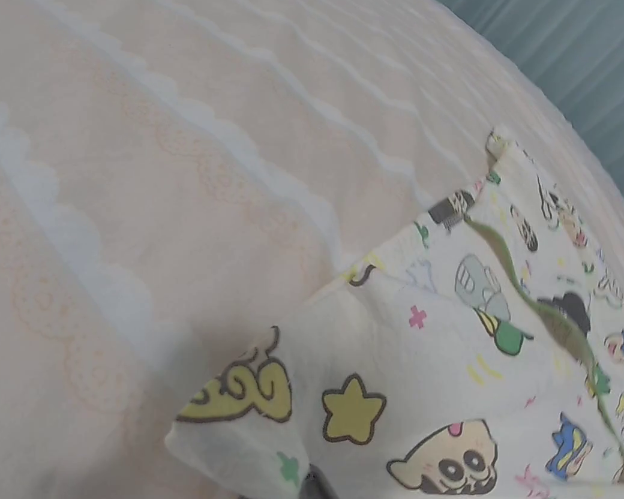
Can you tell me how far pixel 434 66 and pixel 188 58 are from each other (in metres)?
0.317

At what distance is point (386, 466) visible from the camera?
8.9 cm

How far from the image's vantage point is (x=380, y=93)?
0.234m

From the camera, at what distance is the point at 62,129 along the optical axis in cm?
10.6

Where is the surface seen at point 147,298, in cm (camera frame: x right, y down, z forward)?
(-5.1, 1.4, 8.7)

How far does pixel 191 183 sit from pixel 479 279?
5.98 inches

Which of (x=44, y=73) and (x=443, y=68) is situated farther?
(x=443, y=68)

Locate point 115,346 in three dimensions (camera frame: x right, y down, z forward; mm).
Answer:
(-56, 26, 76)

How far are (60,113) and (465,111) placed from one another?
1.150ft

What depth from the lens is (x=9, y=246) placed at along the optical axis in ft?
0.245

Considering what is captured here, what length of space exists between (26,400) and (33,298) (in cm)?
3.1

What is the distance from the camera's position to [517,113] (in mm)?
452

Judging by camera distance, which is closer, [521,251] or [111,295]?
[111,295]

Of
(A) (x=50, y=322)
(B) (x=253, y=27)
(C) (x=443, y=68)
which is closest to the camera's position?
(A) (x=50, y=322)

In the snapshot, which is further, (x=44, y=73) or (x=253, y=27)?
(x=253, y=27)

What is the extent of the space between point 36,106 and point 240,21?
0.173 m

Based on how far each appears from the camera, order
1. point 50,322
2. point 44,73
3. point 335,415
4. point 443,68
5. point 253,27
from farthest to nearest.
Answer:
point 443,68 → point 253,27 → point 44,73 → point 335,415 → point 50,322

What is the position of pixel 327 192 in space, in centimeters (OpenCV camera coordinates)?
(0.7, -2.6, 14.5)

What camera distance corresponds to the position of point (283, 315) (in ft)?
0.337

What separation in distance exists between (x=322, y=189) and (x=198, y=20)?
6.89 inches

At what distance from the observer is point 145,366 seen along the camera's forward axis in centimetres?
7.6

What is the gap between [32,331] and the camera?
67 millimetres

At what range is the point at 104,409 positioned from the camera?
0.066m
